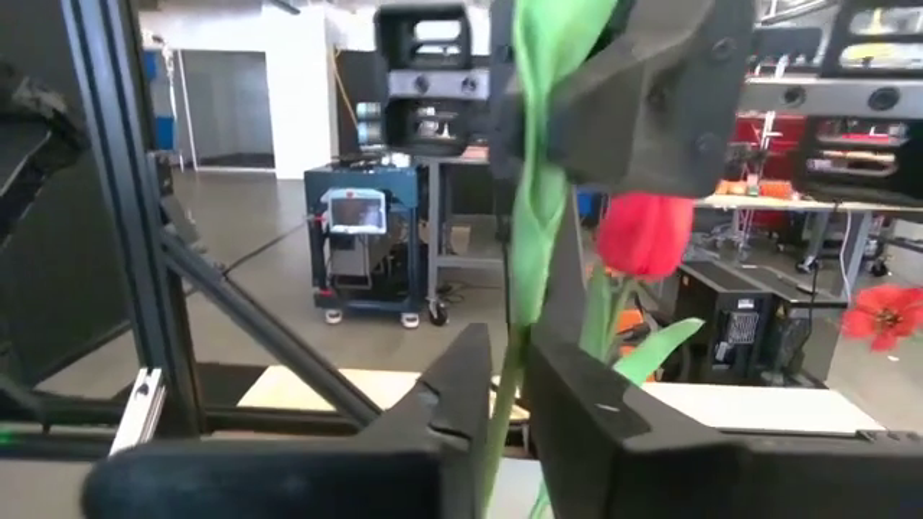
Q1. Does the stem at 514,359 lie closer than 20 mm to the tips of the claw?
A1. Yep.

